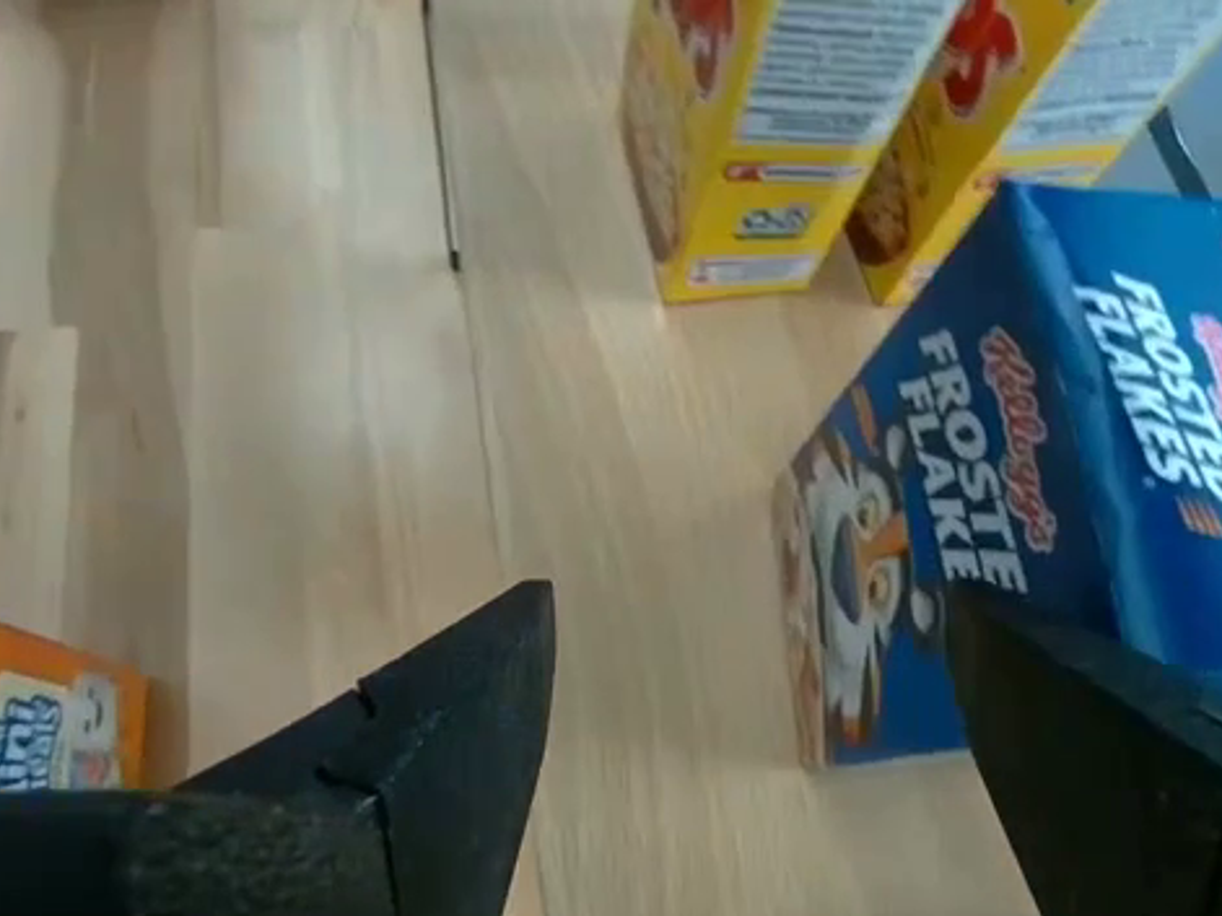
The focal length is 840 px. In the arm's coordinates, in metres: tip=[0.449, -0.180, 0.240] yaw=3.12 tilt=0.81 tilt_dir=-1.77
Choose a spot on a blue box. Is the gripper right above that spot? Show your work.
Blue box: at (1054, 494)
Spot straight below the gripper: (651, 719)
Offset right in the image ≈ 0.033 m
Offset up in the image ≈ 0.012 m
Image right, in the arm's axes = (cos(yaw), sin(yaw)) = (cos(3.12), sin(3.12)) = (-1.000, 0.022)
Image up, in the arm's axes = (-sin(yaw), cos(yaw)) = (-0.022, -1.000)
Move = offset right × image right + offset up × image up = 0.033 × (-1.000, 0.022) + 0.012 × (-0.022, -1.000) = (-0.033, -0.011) m
New position = tip + move = (0.449, -0.180) + (-0.033, -0.011) = (0.416, -0.191) m
Length of the move = √((-0.033)² + (-0.011)²) = 0.035 m
Lined up (within 0.02 m)? 0.035 ≥ 0.02, so no
